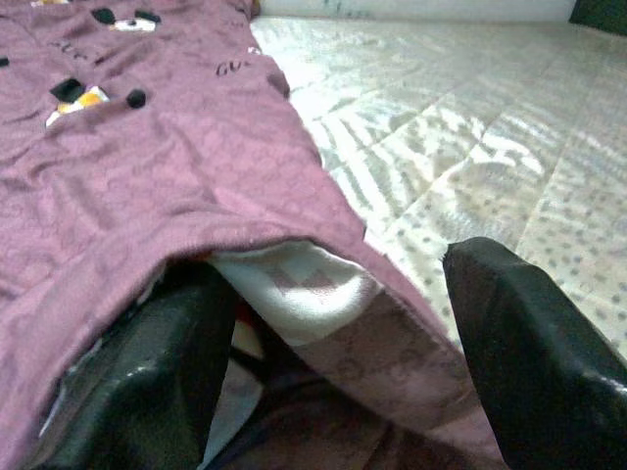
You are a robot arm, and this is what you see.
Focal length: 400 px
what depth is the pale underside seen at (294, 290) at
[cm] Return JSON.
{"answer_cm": 7.8}
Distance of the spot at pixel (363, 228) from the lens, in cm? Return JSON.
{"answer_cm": 29.5}
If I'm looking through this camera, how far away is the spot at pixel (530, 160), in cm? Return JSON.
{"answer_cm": 47.1}
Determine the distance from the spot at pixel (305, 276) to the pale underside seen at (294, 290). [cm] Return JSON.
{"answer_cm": 0.3}
